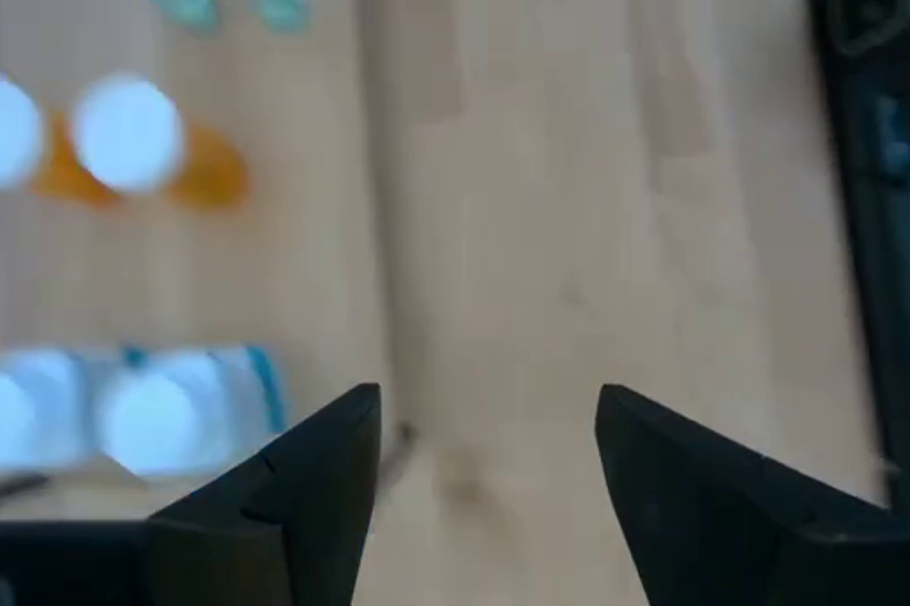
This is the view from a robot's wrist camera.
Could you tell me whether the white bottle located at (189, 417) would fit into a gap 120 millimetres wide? yes
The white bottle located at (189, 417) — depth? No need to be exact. 21 centimetres
